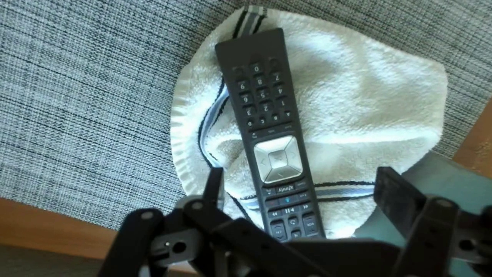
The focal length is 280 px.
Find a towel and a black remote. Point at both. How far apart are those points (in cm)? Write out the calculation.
Towel: pixel (371, 90), depth ≈ 22.1 cm
Black remote: pixel (251, 55), depth ≈ 20.1 cm
Gap in the image plane ≈ 9.6 cm
Depth gap = 22.1 − 20.1 = 2.0 cm
Total distance = √(gap in the image plane² + depth gap²) = √(9.6² + 2.0²) = 9.8 cm
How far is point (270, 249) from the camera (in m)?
0.082
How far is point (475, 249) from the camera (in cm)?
11.4
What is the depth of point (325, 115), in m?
0.222
